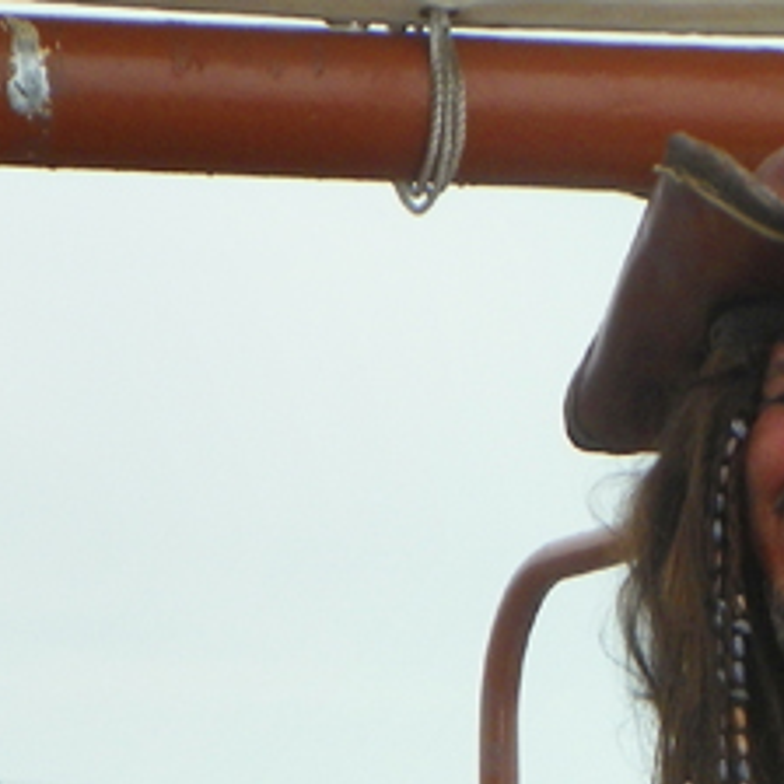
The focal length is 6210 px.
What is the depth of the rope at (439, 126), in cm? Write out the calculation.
Opposite edges: (447, 12), (415, 215)
True span ≈ 21.4 cm
Apparent span = √((447 - 415)² + (215 - 12)²) = 206 px
Depth = focal length × true span / apparent span = 6210 × 21.4 / 206 = 645.1 cm
